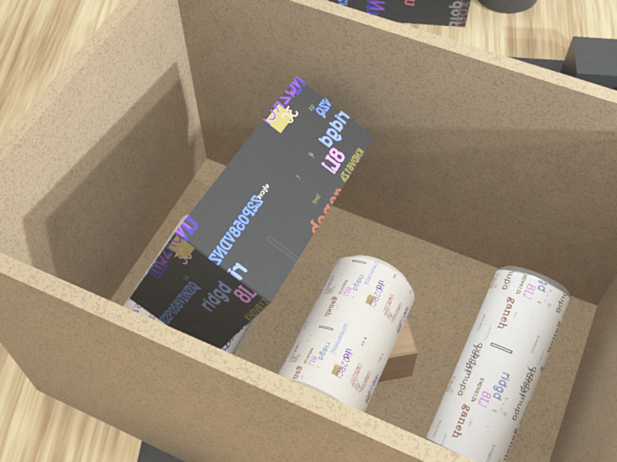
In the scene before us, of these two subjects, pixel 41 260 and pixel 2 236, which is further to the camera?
pixel 41 260

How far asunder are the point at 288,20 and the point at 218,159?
0.679ft

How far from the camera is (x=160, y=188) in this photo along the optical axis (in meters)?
0.666

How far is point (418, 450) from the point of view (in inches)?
14.37

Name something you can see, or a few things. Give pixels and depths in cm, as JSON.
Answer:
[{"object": "can", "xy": [500, 365], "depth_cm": 51.8}]

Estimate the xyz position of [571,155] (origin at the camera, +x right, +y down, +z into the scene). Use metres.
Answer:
(0.173, -0.050, 0.528)

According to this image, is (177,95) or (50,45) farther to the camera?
(50,45)

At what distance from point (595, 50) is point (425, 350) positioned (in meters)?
0.334

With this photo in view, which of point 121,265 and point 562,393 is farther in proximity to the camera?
point 121,265

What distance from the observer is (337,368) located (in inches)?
19.93

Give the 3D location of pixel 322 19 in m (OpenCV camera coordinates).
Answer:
(0.009, -0.140, 0.530)

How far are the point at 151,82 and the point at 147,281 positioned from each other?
16.7 cm

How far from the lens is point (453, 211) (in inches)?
24.90

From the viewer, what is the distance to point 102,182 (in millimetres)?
574

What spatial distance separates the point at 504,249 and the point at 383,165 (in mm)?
120

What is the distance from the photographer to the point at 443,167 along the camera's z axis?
23.46 inches

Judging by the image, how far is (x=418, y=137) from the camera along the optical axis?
581 millimetres

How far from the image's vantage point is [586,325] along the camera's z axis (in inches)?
25.13
